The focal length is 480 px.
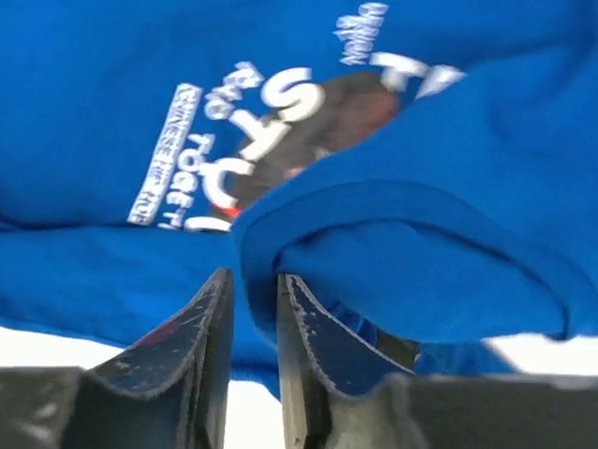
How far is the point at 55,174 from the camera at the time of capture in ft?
0.995

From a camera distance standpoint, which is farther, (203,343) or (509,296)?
(509,296)

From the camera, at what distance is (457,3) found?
0.909 ft

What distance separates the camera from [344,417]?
4.6 centimetres

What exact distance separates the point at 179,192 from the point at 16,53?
0.139 m

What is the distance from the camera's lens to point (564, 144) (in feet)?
0.868

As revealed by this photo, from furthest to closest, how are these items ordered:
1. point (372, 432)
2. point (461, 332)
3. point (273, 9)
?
point (273, 9) → point (461, 332) → point (372, 432)

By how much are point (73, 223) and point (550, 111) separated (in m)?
0.294

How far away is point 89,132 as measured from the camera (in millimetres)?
299

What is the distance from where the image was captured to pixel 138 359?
0.078 meters

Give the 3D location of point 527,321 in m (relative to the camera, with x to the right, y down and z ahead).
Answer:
(0.103, 0.044, 0.224)

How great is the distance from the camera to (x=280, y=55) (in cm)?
28.8

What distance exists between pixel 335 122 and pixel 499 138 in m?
0.092

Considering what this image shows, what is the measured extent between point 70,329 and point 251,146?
16.5 centimetres

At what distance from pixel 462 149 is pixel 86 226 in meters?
0.233

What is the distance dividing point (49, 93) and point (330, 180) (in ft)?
0.703

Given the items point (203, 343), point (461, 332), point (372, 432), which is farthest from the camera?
point (461, 332)

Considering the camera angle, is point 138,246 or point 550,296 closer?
point 550,296

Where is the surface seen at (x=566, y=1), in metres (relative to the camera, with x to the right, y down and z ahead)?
(0.151, -0.126, 0.274)

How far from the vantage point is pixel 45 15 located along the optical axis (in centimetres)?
28.9

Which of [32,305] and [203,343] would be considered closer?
[203,343]

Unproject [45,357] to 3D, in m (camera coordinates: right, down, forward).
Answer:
(-0.178, 0.094, 0.325)

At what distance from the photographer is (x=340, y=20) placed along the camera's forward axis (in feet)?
0.928
